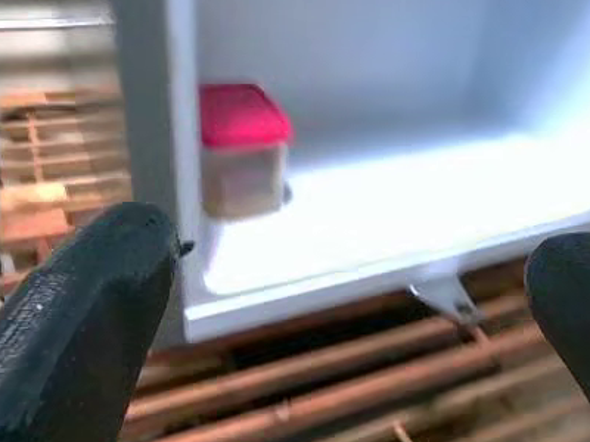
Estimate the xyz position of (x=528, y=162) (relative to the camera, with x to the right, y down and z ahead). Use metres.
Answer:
(0.201, -0.051, 0.506)

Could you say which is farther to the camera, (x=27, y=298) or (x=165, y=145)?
(x=165, y=145)

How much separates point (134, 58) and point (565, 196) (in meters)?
0.353

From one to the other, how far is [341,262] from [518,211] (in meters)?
0.154

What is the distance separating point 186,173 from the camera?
0.308 m

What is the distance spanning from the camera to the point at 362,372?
1.291 feet

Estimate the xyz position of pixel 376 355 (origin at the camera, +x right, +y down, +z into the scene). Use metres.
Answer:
(0.054, 0.087, 0.393)

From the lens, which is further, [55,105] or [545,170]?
[55,105]

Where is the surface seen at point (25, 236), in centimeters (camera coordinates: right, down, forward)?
(-19.0, 1.0, 42.8)

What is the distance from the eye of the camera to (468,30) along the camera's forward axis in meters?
0.556

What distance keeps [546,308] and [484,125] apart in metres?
0.494

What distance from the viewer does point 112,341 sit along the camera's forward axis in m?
0.076

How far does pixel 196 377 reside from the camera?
14.97 inches

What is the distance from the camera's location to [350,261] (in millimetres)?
397

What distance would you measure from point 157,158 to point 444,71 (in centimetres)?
37.0

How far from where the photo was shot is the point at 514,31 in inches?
20.87

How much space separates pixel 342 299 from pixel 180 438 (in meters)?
0.134

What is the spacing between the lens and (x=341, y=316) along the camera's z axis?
42.5 centimetres

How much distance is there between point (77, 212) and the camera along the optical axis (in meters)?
0.446

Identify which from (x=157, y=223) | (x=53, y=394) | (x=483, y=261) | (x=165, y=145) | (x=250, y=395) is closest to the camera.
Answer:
(x=53, y=394)

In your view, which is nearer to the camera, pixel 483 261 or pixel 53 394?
pixel 53 394

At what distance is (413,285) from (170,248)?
337 mm

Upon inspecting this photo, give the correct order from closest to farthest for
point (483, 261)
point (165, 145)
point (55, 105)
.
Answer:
point (165, 145) < point (483, 261) < point (55, 105)
